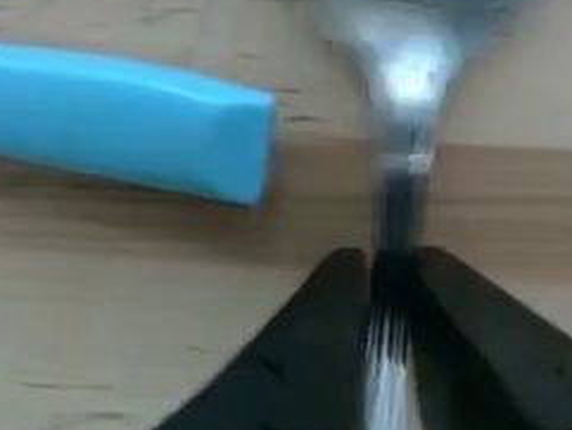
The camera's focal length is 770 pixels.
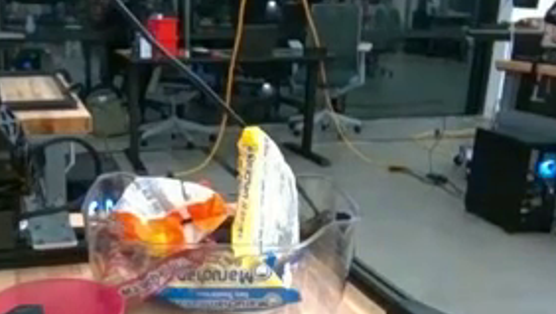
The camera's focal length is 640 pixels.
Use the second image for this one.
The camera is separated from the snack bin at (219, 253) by 23.3 inches.
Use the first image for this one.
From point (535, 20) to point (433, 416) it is 2.1 inches.
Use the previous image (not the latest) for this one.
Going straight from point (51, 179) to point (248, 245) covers 1.2 inches.
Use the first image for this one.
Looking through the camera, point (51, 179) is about 4.5 inches away.
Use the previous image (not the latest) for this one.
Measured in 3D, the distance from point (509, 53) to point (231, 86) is 1.5 inches.
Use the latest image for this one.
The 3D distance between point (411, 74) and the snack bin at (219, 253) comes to 193.9 inches.
